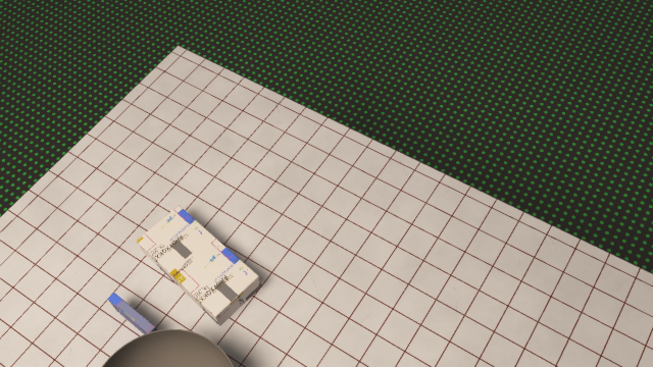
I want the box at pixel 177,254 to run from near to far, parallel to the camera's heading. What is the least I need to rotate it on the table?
43°
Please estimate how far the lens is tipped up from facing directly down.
33°
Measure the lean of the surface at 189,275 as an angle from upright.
90°
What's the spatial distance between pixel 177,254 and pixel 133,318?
88 millimetres
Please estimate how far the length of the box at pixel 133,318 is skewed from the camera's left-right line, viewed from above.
38°
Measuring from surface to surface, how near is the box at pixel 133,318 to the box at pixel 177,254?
52 millimetres
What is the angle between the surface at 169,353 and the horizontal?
54°
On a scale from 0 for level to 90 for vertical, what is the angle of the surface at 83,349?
0°
